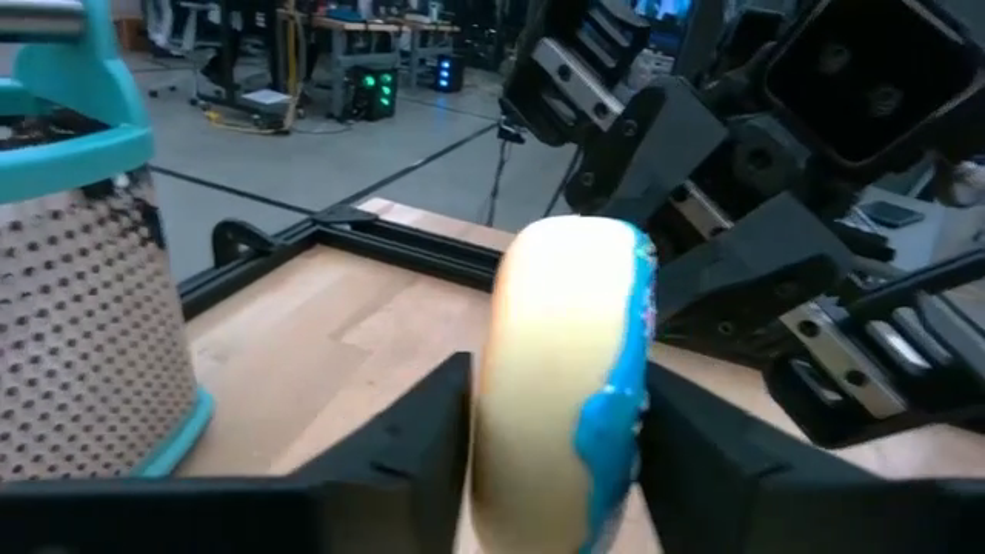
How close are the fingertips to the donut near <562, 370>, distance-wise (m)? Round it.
About 0.03 meters
